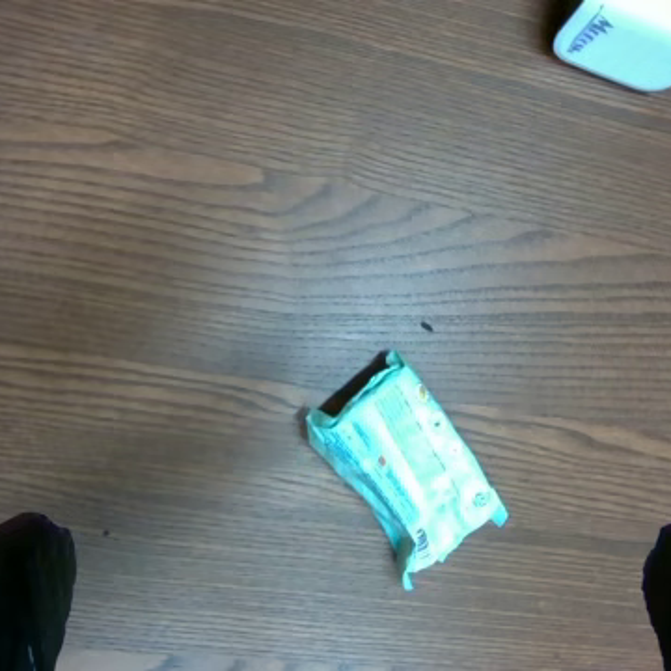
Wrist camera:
Question: In which lateral direction, left or right, does the teal-and-green tissue pack near (383,435) sit relative to the gripper? Reply in plain English.
Answer: To line up with the teal-and-green tissue pack near (383,435), the gripper must shift right.

Question: How far is the white scanner displaced sideways from the gripper fingers? A rough figure will do. Reply in plain English.
Answer: I need to move sideways to line up with the white scanner, and the move is 17 centimeters to the right.

Question: Please tell me how far I should go up or down in the gripper's frame to center on the white scanner. A rough figure will do. Reply in plain English.
Answer: On the wrist cam picture, the white scanner is away from where the fingers aim, vertically, by 7 centimeters up.

Question: How far is the white scanner from me, looking through this camera? A rough figure will do. Reply in plain English.
Answer: From the lens, the white scanner is about 36 centimeters away.

